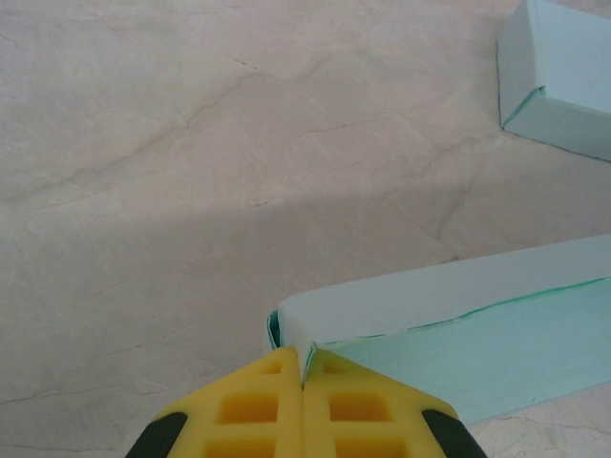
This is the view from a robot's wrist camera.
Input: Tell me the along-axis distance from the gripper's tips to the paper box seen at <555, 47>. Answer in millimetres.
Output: 231 mm.
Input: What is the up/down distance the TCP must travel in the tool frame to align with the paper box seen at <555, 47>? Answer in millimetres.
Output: 74 mm up.
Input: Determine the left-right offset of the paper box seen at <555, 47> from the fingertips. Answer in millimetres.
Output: 184 mm right.
